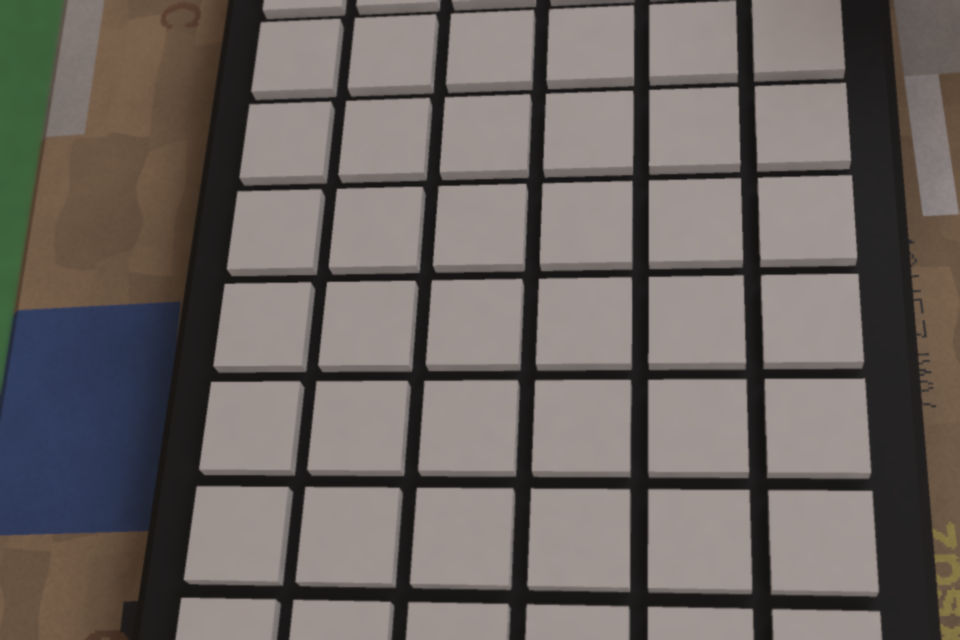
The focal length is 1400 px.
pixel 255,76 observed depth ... 270 mm
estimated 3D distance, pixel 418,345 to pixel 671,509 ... 53 mm
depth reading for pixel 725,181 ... 246 mm
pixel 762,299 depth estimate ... 236 mm
